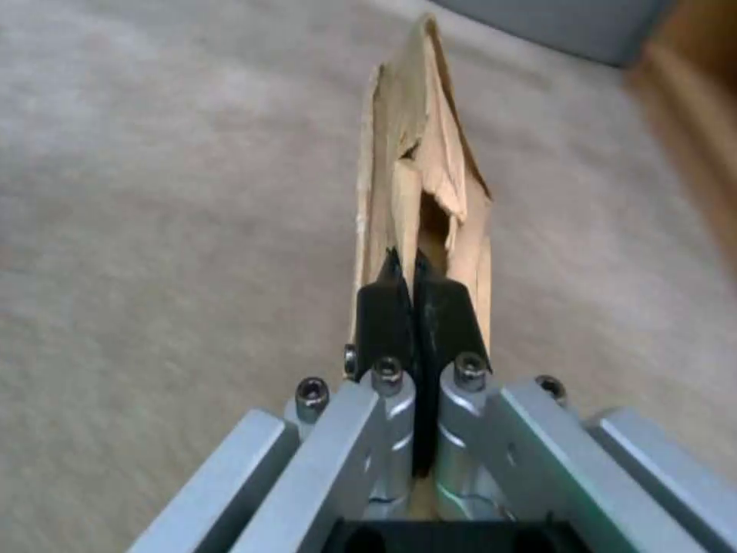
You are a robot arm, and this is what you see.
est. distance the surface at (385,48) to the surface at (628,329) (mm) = 395
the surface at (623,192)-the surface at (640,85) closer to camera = surface at (623,192)
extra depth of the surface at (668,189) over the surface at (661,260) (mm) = 94
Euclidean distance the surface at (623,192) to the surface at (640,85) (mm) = 291
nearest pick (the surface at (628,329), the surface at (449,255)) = surface at (449,255)
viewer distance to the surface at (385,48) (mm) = 516
